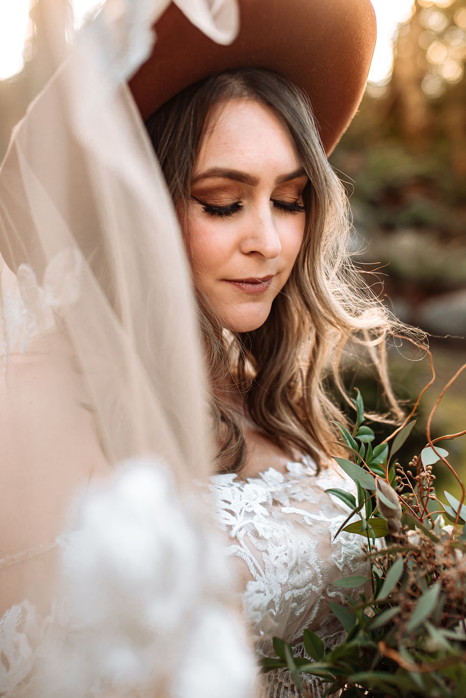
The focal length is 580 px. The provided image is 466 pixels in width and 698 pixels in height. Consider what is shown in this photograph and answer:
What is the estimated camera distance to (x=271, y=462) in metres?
1.65

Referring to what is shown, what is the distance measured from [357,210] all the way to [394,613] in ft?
30.1

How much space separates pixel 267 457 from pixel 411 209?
29.5ft

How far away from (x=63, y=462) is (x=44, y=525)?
0.10m

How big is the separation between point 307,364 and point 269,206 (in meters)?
0.72

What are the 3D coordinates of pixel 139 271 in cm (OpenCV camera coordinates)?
(-14, -12, 88)

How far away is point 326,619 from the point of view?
4.45 ft

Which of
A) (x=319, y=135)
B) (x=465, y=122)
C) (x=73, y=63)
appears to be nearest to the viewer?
(x=73, y=63)

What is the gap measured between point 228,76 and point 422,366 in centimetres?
585

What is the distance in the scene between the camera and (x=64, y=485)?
958 mm

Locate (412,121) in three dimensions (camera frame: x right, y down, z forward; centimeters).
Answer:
(337, -428, 1071)

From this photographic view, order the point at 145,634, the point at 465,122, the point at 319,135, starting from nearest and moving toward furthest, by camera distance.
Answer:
the point at 145,634 < the point at 319,135 < the point at 465,122

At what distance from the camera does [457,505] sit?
1113 mm

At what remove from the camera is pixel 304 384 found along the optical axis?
1964 millimetres

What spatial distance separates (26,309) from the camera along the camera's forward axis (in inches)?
39.9

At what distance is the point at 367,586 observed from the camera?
52.0 inches

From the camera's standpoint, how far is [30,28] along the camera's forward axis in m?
0.82

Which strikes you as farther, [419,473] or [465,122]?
[465,122]

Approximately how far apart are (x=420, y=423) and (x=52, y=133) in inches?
101

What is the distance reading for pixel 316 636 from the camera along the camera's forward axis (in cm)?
98

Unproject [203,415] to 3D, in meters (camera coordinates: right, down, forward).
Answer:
(-0.04, 0.10, 0.84)

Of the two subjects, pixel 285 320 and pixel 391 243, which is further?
pixel 391 243

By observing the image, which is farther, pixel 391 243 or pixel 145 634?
pixel 391 243
